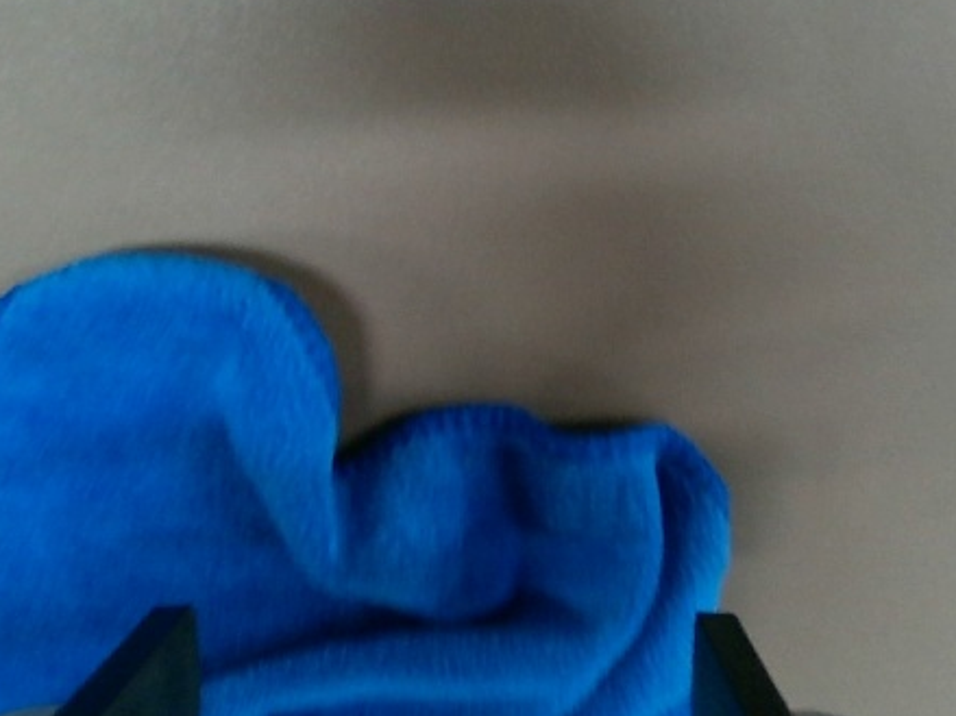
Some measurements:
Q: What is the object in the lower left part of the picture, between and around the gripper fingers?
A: It is a soft blue cloth, which looks like a towel.
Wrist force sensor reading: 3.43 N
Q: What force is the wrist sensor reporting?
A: The wrist sensor is reporting 3.43 N.
Q: With 1 cm more along my pointing direction, would I still be short of the towel at (310, 603)?
A: yes
Q: Would lining up on the towel at (310, 603) mean heading right?
A: no
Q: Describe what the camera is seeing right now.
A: A crumpled blue cloth with a soft, fuzzy texture lies on a plain grey-brown surface, filling the lower left and middle of the view. The tips of two dark gripper fingers show at the bottom edge, one on each side. The rest of the surface looks empty, with some soft shadows across it.
